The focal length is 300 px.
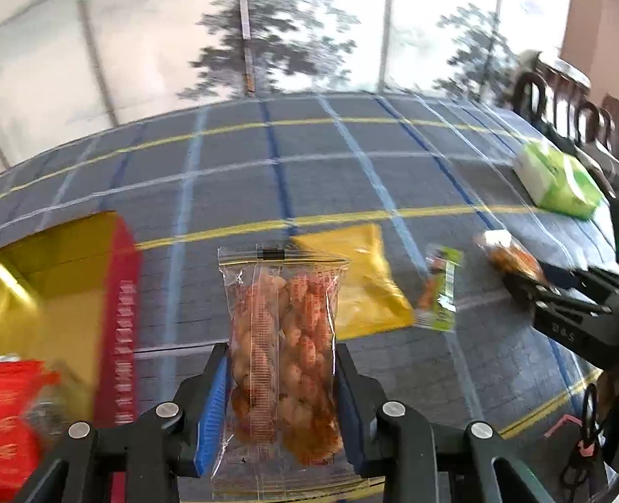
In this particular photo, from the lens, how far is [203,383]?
83 millimetres

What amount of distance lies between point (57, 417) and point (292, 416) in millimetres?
135

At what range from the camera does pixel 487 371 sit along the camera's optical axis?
0.186 m

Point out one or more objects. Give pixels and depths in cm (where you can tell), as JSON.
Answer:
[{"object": "open toffee box", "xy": [51, 294], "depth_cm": 21.2}, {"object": "clear snack packet", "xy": [283, 358]}]

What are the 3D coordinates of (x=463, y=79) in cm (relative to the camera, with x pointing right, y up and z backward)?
(66.4, 73.5, -102.3)

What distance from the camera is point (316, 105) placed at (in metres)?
0.475

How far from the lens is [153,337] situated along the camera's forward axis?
196mm

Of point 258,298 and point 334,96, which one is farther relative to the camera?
point 334,96

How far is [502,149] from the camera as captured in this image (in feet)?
1.412

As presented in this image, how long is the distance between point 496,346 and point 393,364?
91mm

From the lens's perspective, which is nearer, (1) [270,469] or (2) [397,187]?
(1) [270,469]

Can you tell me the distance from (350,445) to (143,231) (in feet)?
0.897

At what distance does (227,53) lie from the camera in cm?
77.5

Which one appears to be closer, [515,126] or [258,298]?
[258,298]

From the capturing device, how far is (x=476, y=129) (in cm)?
47.4

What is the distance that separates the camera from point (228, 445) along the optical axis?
9.0 centimetres

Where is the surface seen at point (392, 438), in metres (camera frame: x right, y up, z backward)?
(0.023, -0.048, -0.068)

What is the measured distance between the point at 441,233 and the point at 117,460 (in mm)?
296
